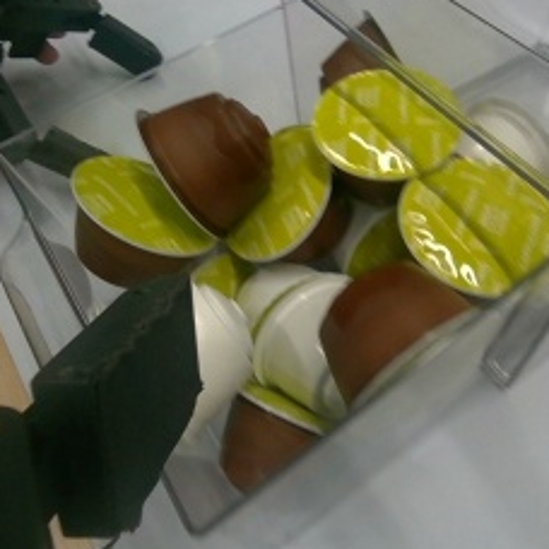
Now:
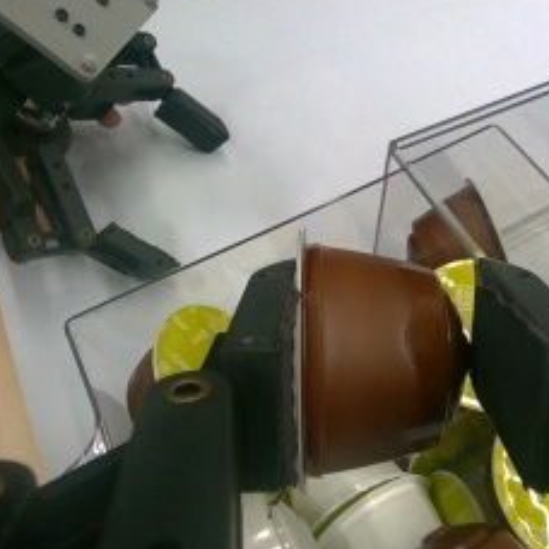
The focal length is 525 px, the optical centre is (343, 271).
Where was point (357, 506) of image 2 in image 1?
[288, 300]
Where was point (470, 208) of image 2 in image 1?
[366, 31]
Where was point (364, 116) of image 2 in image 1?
hidden
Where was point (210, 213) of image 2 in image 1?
hidden
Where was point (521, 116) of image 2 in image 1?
out of view
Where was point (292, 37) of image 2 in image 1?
out of view
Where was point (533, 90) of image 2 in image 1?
out of view
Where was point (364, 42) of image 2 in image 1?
out of view
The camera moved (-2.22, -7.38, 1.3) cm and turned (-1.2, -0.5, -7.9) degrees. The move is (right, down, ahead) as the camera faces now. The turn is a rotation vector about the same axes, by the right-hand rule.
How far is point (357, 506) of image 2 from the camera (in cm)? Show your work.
Match in image 1: (288, 300)
Lens distortion: small
Without the rotation = (288, 300) rotated by (1.2, 0.5, 7.9) degrees = (290, 281)
Disparity in y = 281 - 506 = -225 px
Pixels from centre = 281 - 271 = 10 px
Depth = (focal length * move down - pixels from centre * move ahead) / disparity = (525 * (-7.38) - 10 * 1.3) / (-225) = (-3874.5 - 13) / (-225) = -3887.5 / (-225) = 17.3 cm
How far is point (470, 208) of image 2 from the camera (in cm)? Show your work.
Match in image 1: (366, 31)
Lens distortion: small
Without the rotation = (366, 31) rotated by (1.2, 0.5, 7.9) degrees = (405, 23)
Disparity in y = 23 - 208 = -185 px
Pixels from centre = 23 - 271 = -248 px
Depth = (focal length * move down - pixels from centre * move ahead) / disparity = (525 * (-7.38) - (-248) * 1.3) / (-185) = (-3874.5 - (-322.4)) / (-185) = -3552.1 / (-185) = 19.2 cm
